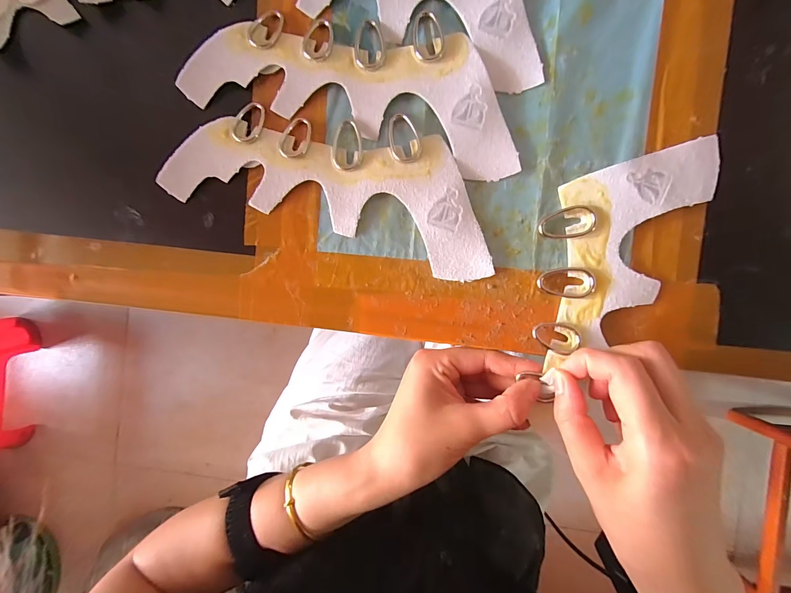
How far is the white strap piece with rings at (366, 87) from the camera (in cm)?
21.7
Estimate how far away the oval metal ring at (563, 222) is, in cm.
21.5
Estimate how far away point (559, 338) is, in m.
0.213
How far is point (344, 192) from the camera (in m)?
0.217
